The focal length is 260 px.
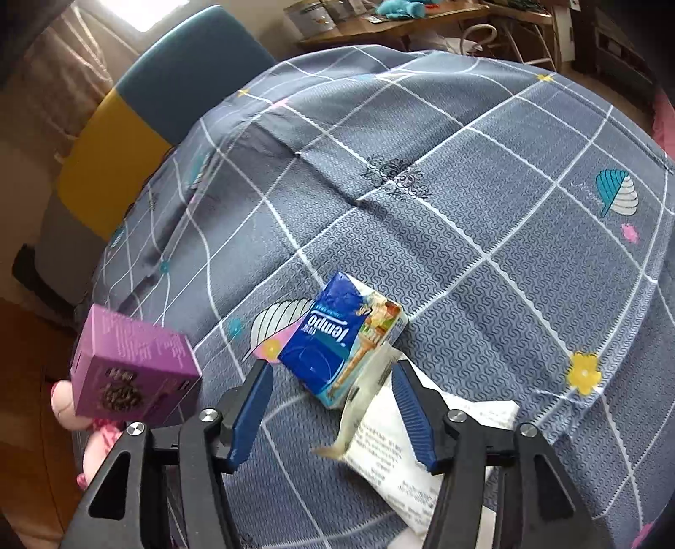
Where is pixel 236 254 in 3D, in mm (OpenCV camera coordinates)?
(-100, -43, 260)

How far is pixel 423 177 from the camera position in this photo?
0.190 metres

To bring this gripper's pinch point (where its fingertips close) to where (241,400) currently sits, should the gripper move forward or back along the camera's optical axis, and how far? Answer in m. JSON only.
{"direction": "back", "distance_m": 0.047}

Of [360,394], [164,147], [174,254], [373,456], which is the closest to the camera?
[373,456]

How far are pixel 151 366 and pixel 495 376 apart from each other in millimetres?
253

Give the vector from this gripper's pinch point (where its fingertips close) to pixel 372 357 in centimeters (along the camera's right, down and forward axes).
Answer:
(2.2, -0.1, 1.3)

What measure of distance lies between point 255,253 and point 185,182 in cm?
25.5

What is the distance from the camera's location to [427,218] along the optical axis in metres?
0.174

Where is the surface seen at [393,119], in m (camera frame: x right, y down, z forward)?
(0.063, -0.180, 0.217)

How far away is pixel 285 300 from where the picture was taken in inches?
8.20

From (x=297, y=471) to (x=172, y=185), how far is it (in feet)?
1.645

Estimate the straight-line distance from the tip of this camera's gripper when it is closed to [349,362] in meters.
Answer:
0.017

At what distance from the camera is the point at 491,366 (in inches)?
4.97

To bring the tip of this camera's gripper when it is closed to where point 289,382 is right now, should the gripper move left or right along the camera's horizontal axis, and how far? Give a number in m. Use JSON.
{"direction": "left", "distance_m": 0.032}

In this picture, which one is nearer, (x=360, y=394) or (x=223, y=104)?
(x=360, y=394)

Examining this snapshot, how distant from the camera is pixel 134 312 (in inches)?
14.99

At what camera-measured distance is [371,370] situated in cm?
14.2

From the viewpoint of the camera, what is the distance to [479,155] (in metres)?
0.173

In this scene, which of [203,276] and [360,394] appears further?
[203,276]

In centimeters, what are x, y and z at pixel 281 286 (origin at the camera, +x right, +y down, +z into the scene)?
(-4.2, -0.7, 21.5)

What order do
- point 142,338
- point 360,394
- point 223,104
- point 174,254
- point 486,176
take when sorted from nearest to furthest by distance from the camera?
point 360,394, point 486,176, point 142,338, point 174,254, point 223,104

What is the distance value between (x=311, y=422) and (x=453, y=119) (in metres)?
0.297

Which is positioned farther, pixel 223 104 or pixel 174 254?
pixel 223 104

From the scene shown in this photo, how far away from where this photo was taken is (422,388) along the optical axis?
0.304 feet

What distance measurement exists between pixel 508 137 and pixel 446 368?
0.698 feet

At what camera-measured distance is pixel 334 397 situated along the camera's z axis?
142 mm

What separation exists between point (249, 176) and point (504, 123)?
0.292 meters
